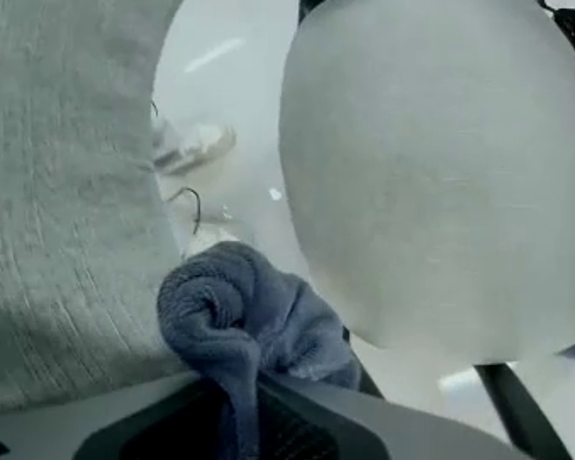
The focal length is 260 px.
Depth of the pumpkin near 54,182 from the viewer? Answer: Not found.
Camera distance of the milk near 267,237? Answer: Not in the image.
